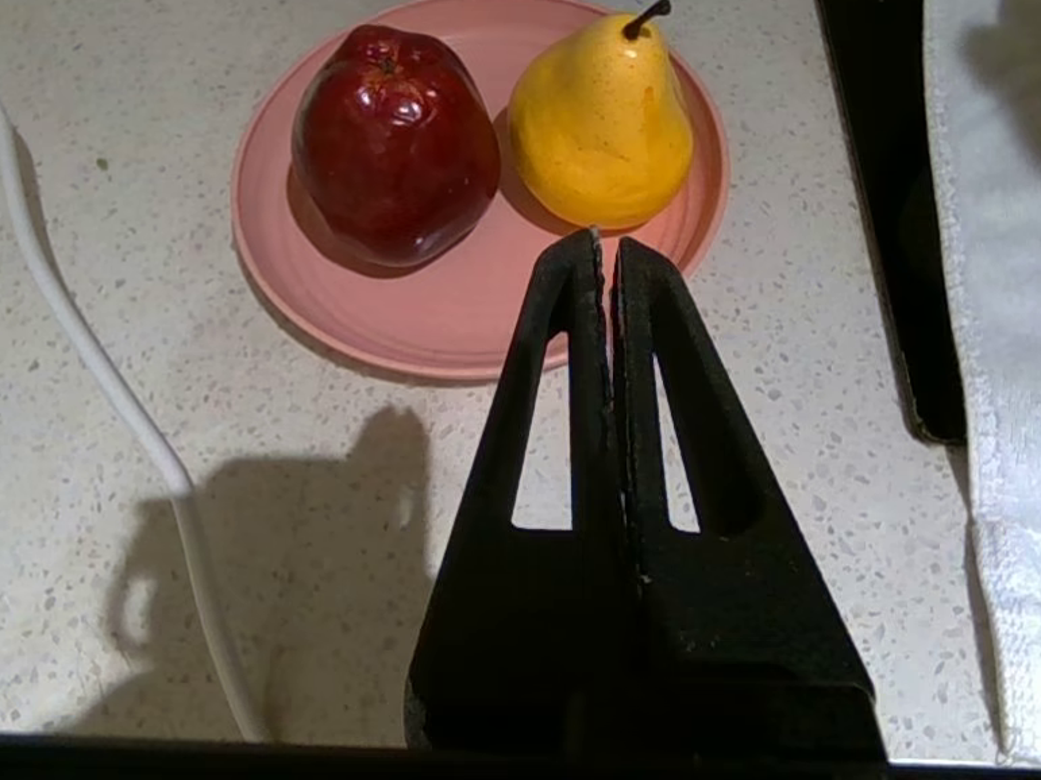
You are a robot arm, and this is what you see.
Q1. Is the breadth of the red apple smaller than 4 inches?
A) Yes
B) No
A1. A)

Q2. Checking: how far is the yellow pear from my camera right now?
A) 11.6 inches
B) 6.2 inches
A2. A)

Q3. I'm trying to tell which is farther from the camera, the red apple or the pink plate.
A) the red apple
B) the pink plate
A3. B)

